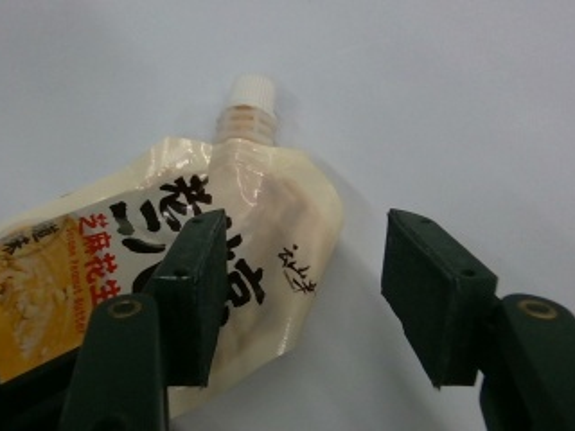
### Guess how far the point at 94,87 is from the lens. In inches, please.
6.3 inches.

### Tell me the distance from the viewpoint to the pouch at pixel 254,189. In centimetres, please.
12.7 centimetres.

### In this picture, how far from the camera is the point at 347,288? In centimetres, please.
12.8 centimetres.

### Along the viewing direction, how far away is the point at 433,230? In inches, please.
3.3 inches.

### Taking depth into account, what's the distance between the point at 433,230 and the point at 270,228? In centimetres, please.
4.9 centimetres.

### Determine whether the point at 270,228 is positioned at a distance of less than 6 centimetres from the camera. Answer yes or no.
No.

